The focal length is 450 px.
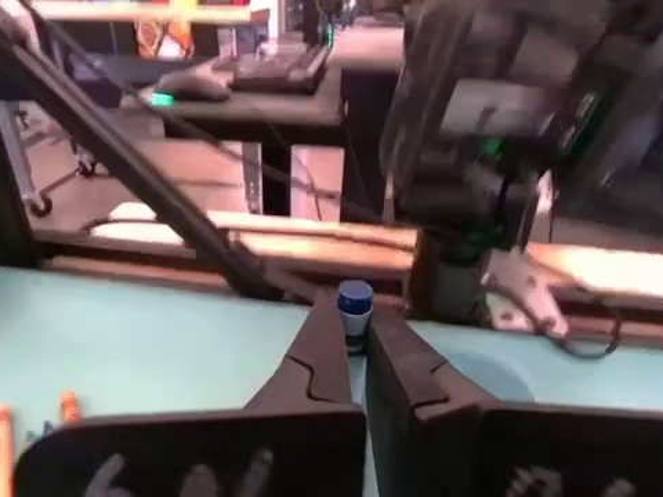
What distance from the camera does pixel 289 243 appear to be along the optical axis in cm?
40.4

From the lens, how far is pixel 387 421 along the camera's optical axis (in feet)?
0.250

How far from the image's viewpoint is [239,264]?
322mm

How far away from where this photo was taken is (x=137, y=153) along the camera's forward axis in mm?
296

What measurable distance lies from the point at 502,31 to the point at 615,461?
0.434ft

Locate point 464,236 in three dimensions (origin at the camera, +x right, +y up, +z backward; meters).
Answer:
(0.082, 0.007, -0.281)

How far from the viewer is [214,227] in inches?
12.48

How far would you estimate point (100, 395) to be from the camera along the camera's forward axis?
267mm

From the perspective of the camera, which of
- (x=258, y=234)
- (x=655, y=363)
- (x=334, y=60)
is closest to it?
(x=655, y=363)

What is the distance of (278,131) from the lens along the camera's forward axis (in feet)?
2.212

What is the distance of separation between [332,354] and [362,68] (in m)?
0.612

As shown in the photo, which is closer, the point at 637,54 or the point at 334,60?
the point at 637,54

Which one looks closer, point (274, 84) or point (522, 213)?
point (522, 213)

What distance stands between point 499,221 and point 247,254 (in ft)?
0.564

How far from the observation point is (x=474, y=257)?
0.969ft

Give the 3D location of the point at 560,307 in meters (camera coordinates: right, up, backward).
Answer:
(0.175, -0.045, -0.350)
